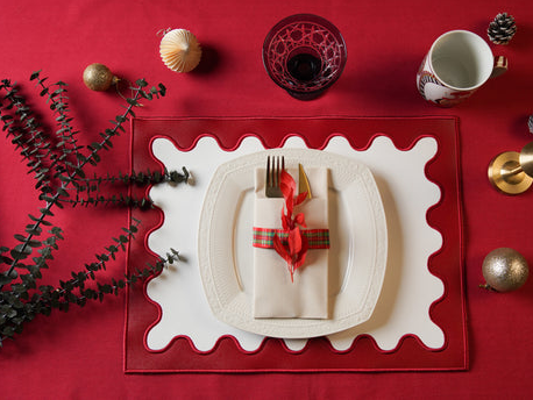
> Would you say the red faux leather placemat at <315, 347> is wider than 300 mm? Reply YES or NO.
YES.
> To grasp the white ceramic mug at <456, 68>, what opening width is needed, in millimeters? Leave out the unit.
85
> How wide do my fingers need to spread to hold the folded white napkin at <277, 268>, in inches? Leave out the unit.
3.6
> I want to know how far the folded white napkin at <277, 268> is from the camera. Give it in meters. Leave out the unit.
0.631
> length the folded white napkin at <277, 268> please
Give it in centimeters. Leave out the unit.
18.5
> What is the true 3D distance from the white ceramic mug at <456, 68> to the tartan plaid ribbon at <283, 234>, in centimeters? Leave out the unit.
32.1
